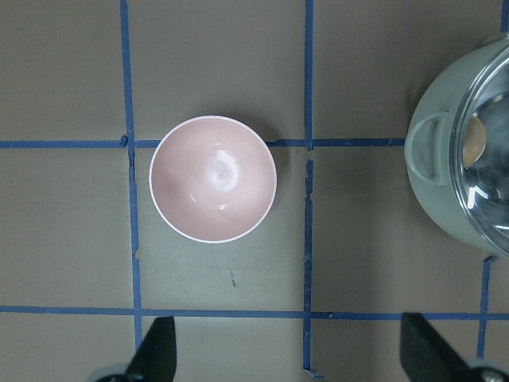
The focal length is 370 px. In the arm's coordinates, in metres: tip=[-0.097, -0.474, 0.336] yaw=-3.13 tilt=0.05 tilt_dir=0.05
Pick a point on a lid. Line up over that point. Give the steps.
Lid: pixel (479, 135)
Where the gripper would land: (278, 207)
Offset right in the image ≈ 0.223 m
Offset up in the image ≈ 0.090 m
Image right, in the arm's axes = (cos(yaw), sin(yaw)) = (cos(-3.13), sin(-3.13)) = (-1.000, -0.012)
Image up, in the arm's axes = (-sin(yaw), cos(yaw)) = (0.012, -1.000)
Move = offset right · image right + offset up · image up = 0.223 · (-1.000, -0.012) + 0.090 · (0.012, -1.000) = (-0.222, -0.093) m
New position = tip + move = (-0.097, -0.474) + (-0.222, -0.093) = (-0.319, -0.567) m
Length of the move = √((-0.222)² + (-0.093)²) = 0.241 m
Already lined up (within 0.02 m)? 0.241 ≥ 0.02, so no
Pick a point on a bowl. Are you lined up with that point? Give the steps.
Bowl: pixel (212, 177)
Where the gripper would land: (278, 207)
Offset right in the image ≈ -0.088 m
Offset up in the image ≈ 0.042 m
Image right, in the arm's axes = (cos(yaw), sin(yaw)) = (cos(-3.13), sin(-3.13)) = (-1.000, -0.012)
Image up, in the arm's axes = (-sin(yaw), cos(yaw)) = (0.012, -1.000)
Move = offset right · image right + offset up · image up = -0.088 · (-1.000, -0.012) + 0.042 · (0.012, -1.000) = (0.089, -0.041) m
New position = tip + move = (-0.097, -0.474) + (0.089, -0.041) = (-0.008, -0.515) m
Length of the move = √(0.089² + (-0.041)²) = 0.098 m
Lined up (within 0.02 m)? 0.098 ≥ 0.02, so no
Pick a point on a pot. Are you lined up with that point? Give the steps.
Pot: pixel (456, 143)
Where the gripper would land: (278, 207)
Offset right in the image ≈ 0.170 m
Offset up in the image ≈ 0.081 m
Image right, in the arm's axes = (cos(yaw), sin(yaw)) = (cos(-3.13), sin(-3.13)) = (-1.000, -0.012)
Image up, in the arm's axes = (-sin(yaw), cos(yaw)) = (0.012, -1.000)
Move = offset right · image right + offset up · image up = 0.170 · (-1.000, -0.012) + 0.081 · (0.012, -1.000) = (-0.169, -0.083) m
New position = tip + move = (-0.097, -0.474) + (-0.169, -0.083) = (-0.266, -0.557) m
Length of the move = √((-0.169)² + (-0.083)²) = 0.188 m
Lined up (within 0.02 m)? 0.188 ≥ 0.02, so no
